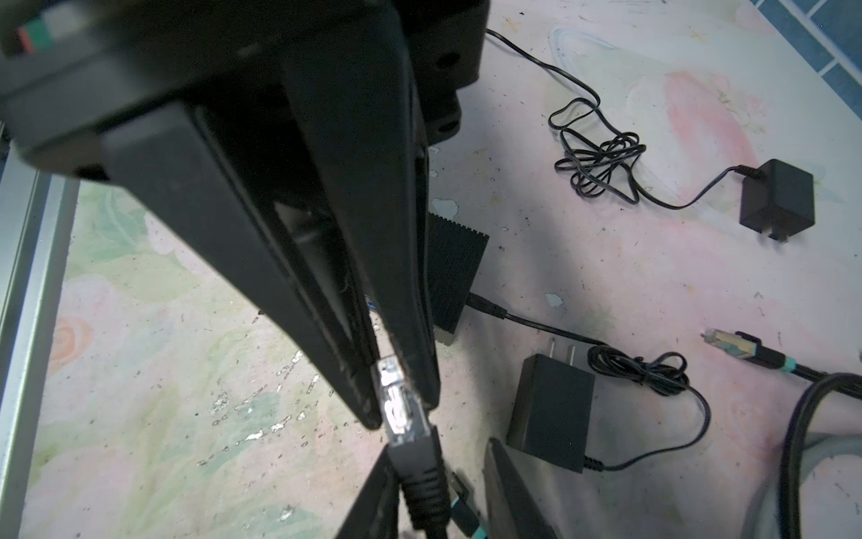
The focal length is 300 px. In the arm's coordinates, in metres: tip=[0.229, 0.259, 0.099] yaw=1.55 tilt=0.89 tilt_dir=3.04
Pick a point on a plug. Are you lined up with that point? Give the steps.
Plug: pixel (776, 208)
Going straight down, the gripper lands at: (435, 455)
Offset right in the image ~ 0.266 m
Offset up in the image ~ 0.149 m
Image right, in the arm's axes = (cos(yaw), sin(yaw)) = (cos(1.55), sin(1.55)) = (0.021, 1.000)
Image up, in the arm's axes = (-sin(yaw), cos(yaw)) = (-1.000, 0.021)
Move = offset right * image right + offset up * image up = 0.266 * (0.021, 1.000) + 0.149 * (-1.000, 0.021) = (-0.143, 0.269) m
New position = tip + move = (0.229, 0.259) + (-0.143, 0.269) = (0.086, 0.528) m
Distance to move = sqrt((-0.143)**2 + 0.269**2) = 0.305 m
Lined up (within 0.02 m)? 0.305 >= 0.02, so no
